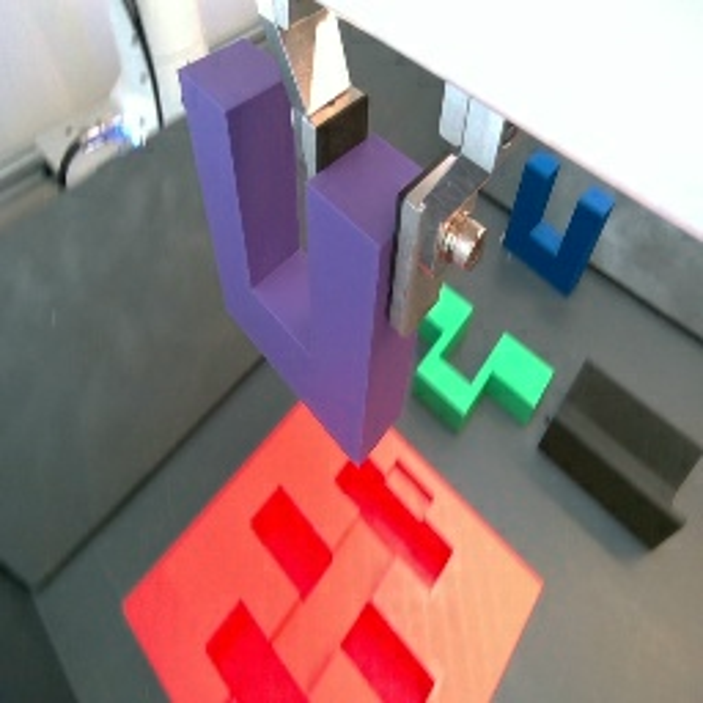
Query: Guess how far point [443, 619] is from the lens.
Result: 32.1 cm
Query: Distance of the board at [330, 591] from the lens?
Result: 33.7 cm
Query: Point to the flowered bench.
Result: I can't spot any flowered bench.
